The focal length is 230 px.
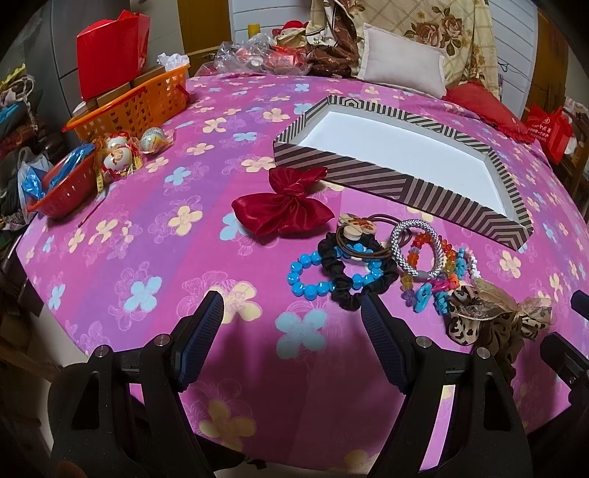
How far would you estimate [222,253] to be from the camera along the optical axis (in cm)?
18.9

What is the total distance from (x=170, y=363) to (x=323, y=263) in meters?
0.122

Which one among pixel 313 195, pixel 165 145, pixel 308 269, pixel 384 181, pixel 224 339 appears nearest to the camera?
pixel 224 339

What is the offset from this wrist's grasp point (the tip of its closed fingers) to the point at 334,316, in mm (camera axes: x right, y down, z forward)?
(30, 19, 22)

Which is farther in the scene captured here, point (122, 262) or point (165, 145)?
point (165, 145)

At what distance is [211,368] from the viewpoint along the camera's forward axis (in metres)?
0.130

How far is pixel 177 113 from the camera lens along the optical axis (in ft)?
1.456

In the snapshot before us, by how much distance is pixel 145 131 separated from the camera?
14.29 inches

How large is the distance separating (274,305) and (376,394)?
97 millimetres

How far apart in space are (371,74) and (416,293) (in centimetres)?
95.3

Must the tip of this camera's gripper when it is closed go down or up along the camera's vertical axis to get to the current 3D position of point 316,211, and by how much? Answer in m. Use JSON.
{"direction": "up", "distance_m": 0.059}

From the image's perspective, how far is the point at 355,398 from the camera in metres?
0.115

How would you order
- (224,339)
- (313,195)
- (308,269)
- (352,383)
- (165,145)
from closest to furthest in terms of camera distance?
(352,383) → (224,339) → (308,269) → (313,195) → (165,145)

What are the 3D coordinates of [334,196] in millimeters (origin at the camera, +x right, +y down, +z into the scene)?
(45, -46, 230)

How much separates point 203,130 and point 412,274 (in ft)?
1.250

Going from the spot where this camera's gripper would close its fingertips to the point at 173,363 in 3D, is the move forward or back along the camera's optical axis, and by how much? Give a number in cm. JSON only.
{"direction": "back", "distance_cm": 6.7}

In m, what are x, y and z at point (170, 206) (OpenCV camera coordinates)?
(-0.137, -0.039, 0.230)

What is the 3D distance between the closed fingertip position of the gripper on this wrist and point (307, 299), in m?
0.032

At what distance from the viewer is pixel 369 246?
18.1cm

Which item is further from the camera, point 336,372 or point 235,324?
point 235,324

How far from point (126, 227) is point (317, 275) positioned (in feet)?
0.718

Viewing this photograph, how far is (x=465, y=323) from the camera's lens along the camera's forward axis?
0.122 m

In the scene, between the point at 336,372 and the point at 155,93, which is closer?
the point at 336,372

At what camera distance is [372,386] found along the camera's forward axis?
0.392ft

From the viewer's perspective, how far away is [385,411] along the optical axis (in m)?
0.107

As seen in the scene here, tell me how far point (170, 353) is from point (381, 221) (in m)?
0.202

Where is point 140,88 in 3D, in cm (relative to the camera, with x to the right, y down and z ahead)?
(-28.4, -28.7, 28.4)
